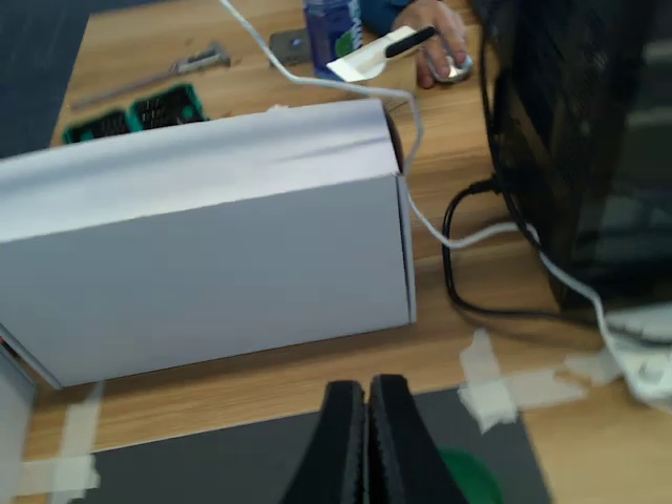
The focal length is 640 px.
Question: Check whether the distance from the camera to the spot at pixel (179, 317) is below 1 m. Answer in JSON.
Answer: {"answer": true}

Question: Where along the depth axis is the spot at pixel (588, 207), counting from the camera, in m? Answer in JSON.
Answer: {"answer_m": 0.478}

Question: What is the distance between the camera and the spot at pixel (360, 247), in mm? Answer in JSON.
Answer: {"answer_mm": 505}

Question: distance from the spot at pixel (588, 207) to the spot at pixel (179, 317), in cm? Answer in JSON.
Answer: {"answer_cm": 34.0}

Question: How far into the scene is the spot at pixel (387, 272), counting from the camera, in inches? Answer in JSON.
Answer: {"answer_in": 21.0}

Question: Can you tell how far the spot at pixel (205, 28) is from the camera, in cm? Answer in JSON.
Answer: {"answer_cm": 105.4}

